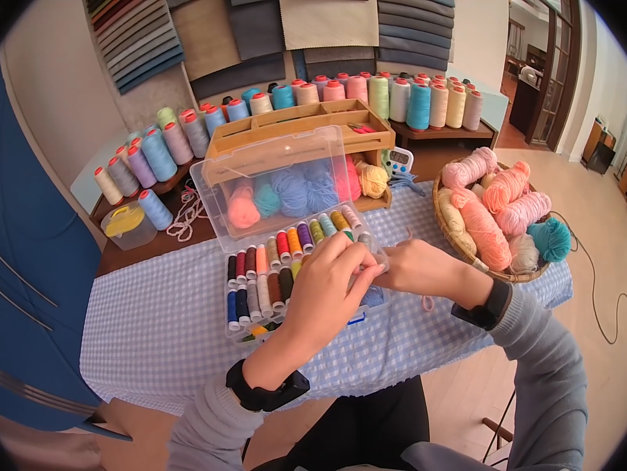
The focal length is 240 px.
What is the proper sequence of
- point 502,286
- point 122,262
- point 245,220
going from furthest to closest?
1. point 122,262
2. point 245,220
3. point 502,286

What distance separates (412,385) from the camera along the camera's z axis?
0.426 m

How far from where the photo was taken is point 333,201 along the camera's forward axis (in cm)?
43.5

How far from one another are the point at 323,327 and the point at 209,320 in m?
0.246

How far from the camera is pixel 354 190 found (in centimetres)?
44.0

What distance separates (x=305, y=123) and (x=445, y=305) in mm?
397

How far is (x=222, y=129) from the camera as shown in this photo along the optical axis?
1.479 feet

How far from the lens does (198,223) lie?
503mm

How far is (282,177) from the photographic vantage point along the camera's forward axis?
1.428 ft

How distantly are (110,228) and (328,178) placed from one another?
53.7 cm

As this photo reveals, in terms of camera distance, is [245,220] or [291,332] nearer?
[291,332]

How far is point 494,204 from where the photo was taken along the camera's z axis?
0.332 metres

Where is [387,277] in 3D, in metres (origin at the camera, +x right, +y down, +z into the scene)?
(0.090, 0.050, 0.280)

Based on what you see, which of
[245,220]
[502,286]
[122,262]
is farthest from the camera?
[122,262]

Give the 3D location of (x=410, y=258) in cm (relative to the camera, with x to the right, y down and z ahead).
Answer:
(11.4, 2.6, 26.5)

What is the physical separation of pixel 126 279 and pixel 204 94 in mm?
507

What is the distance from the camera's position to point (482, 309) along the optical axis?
222mm

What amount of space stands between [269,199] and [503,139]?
120.52 inches

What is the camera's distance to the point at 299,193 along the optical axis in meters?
0.433

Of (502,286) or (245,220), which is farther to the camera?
(245,220)

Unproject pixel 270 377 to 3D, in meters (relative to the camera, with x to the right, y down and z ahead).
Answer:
(-0.043, 0.142, 0.210)

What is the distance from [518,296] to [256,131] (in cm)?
48.4
